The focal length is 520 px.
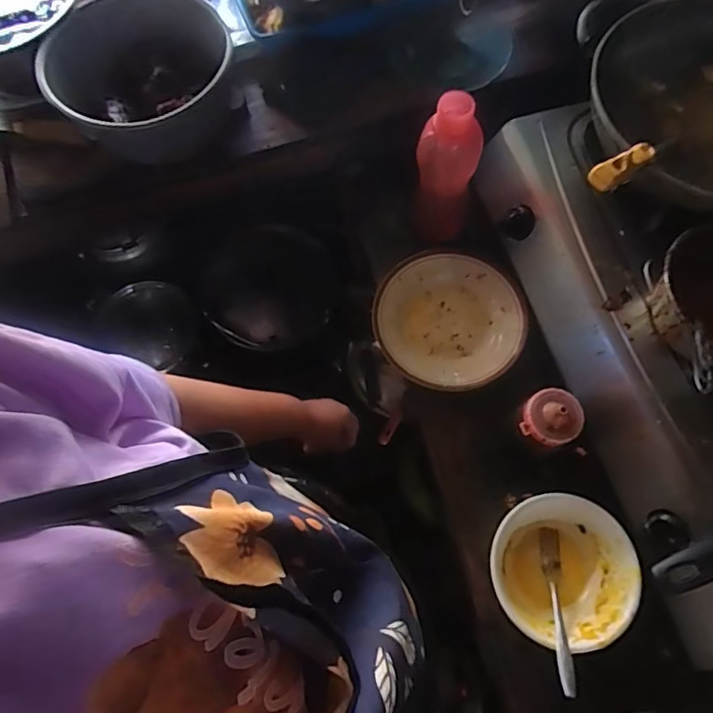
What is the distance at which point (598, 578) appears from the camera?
2.029ft

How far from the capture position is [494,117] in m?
0.82

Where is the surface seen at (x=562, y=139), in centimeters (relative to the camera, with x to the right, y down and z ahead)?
(28.7, -30.2, 71.8)

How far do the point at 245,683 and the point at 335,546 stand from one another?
4.06 inches

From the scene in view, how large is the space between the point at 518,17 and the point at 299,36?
0.37 meters

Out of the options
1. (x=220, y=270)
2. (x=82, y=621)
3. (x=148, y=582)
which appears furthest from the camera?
(x=220, y=270)

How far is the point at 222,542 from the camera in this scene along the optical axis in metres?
0.25

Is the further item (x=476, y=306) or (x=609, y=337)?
(x=476, y=306)

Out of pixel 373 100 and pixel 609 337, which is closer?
pixel 609 337

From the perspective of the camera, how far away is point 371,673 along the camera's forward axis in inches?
11.85

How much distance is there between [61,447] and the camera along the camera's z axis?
0.753 ft

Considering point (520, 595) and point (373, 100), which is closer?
point (520, 595)

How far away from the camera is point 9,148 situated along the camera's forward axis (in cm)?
75.5

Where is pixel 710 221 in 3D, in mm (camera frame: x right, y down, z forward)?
(384, -147, 561)

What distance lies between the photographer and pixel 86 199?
74.8 centimetres

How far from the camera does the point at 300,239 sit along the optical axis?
50.31 inches

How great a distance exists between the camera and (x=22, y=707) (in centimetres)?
17.5

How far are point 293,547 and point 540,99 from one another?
78.4 cm

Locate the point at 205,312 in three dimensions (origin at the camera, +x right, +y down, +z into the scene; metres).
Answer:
(-0.396, -0.116, 1.379)

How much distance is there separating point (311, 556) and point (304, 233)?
1043 mm

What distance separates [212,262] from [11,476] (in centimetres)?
128.2

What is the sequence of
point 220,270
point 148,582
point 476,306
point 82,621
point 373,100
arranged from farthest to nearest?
point 220,270 → point 373,100 → point 476,306 → point 148,582 → point 82,621

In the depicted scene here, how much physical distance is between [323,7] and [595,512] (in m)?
0.78
